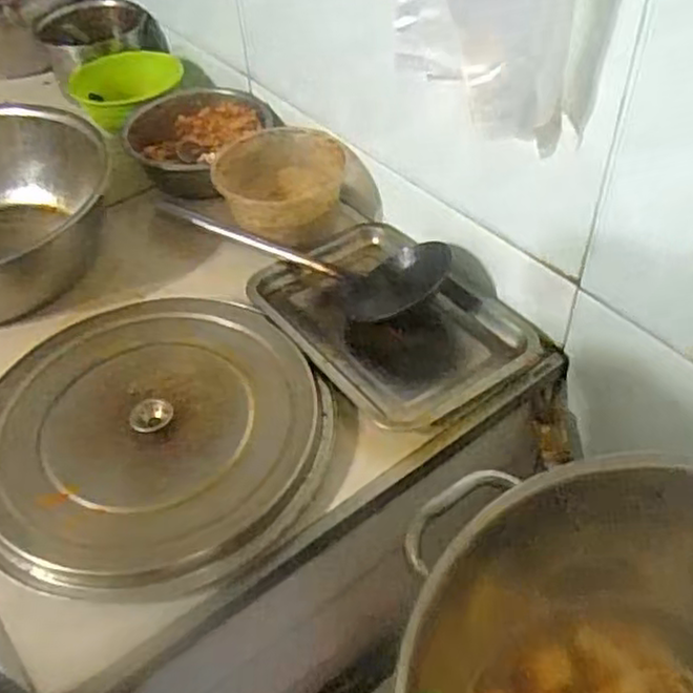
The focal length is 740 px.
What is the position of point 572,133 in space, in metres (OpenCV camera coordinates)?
(0.194, -0.182, 0.639)

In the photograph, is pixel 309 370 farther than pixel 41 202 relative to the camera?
No

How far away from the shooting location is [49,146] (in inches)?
39.61

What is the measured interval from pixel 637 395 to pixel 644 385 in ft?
0.059

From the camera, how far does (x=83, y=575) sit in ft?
2.031

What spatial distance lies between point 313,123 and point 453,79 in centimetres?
33.1

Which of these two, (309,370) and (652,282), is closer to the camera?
(652,282)

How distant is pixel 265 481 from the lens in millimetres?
667

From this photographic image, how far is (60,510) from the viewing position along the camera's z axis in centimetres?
66.2

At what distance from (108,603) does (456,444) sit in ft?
1.149

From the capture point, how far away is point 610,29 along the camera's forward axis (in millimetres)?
569

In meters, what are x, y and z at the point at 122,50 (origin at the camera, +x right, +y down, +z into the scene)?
(-0.352, -0.463, 1.164)

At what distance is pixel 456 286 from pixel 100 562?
480 millimetres

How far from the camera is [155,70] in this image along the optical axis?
113.0 cm

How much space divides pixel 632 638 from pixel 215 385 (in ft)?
1.451

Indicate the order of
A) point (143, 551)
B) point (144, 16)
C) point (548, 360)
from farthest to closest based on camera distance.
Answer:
point (144, 16) → point (548, 360) → point (143, 551)

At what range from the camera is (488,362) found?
78.6 centimetres

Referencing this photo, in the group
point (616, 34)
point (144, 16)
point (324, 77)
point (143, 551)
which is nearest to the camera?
point (616, 34)

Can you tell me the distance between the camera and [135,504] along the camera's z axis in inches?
26.32

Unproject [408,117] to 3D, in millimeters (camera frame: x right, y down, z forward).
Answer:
(70, -257, 833)

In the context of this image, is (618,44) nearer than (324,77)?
Yes

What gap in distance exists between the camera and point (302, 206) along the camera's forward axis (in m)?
0.881

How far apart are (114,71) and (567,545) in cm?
96.0
